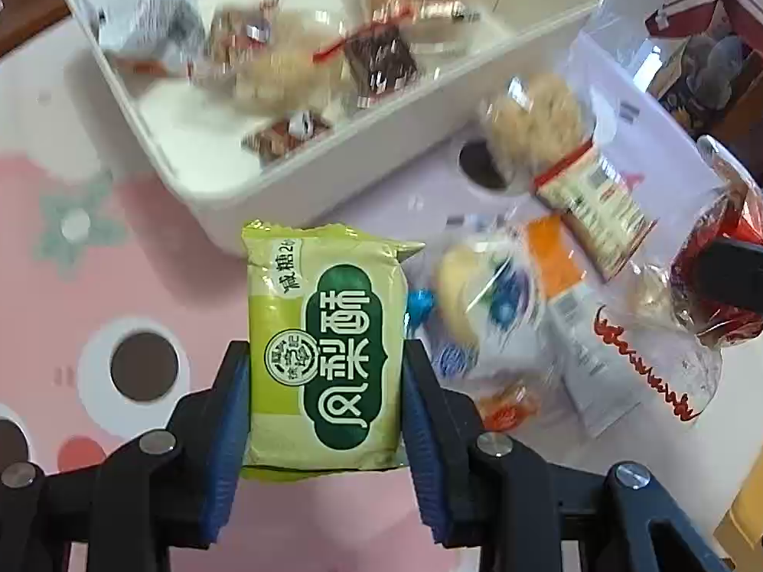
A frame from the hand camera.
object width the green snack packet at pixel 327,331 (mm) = 36
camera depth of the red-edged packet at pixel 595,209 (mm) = 259
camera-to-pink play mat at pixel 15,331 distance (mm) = 241
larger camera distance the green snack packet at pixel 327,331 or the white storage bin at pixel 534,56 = white storage bin
